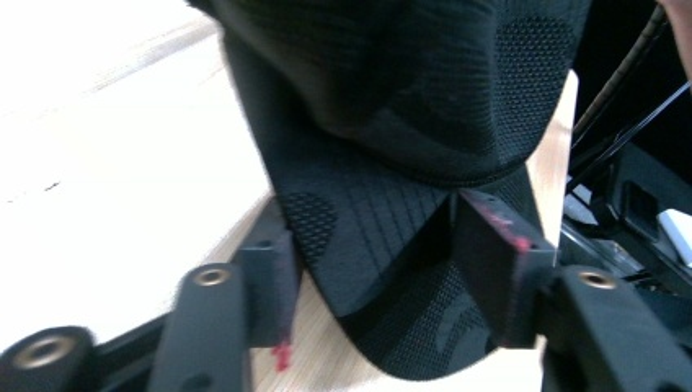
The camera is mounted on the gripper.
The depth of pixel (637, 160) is 0.779 m.
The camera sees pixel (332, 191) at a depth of 0.111 m.
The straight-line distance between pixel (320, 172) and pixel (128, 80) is 0.151 m.
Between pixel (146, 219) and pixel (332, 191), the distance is 0.100 m.
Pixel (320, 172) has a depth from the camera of 0.109 m.
